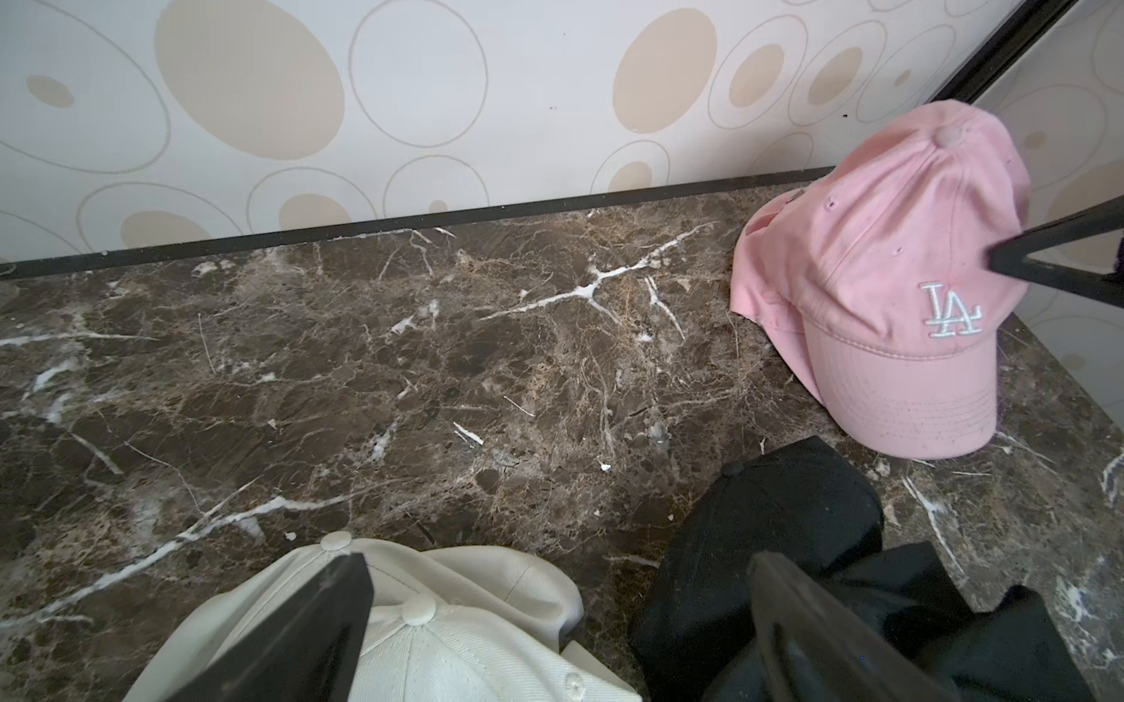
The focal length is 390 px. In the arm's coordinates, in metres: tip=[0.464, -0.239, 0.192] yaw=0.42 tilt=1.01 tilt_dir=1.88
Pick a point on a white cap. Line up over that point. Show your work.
White cap: pixel (474, 610)
Going straight down, the gripper lands at: (513, 585)
Offset right in the image ≈ -0.021 m
Offset up in the image ≈ -0.009 m
Image right, in the arm's axes = (cos(yaw), sin(yaw)) = (cos(0.42), sin(0.42)) = (0.913, 0.408)
Image up, in the arm's axes = (-sin(yaw), cos(yaw)) = (-0.408, 0.913)
Move = offset right × image right + offset up × image up = -0.021 × (0.913, 0.408) + (-0.009) × (-0.408, 0.913) = (-0.016, -0.017) m
Goal = tip + move = (0.464, -0.239) + (-0.016, -0.017) = (0.448, -0.256) m
Length of the move = √((-0.016)² + (-0.017)²) = 0.023 m
Already lined up (within 0.02 m)? 0.023 ≥ 0.02, so no
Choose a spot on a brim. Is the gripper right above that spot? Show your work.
Brim: pixel (911, 408)
Going straight down, the gripper lands at: (513, 585)
Offset right in the image ≈ 0.299 m
Offset up in the image ≈ 0.112 m
Image right, in the arm's axes = (cos(yaw), sin(yaw)) = (cos(0.42), sin(0.42)) = (0.913, 0.408)
Image up, in the arm's axes = (-sin(yaw), cos(yaw)) = (-0.408, 0.913)
Move = offset right × image right + offset up × image up = 0.299 × (0.913, 0.408) + 0.112 × (-0.408, 0.913) = (0.227, 0.224) m
Goal = tip + move = (0.464, -0.239) + (0.227, 0.224) = (0.691, -0.015) m
Length of the move = √(0.227² + 0.224²) = 0.319 m
Lined up (within 0.02 m)? 0.319 ≥ 0.02, so no
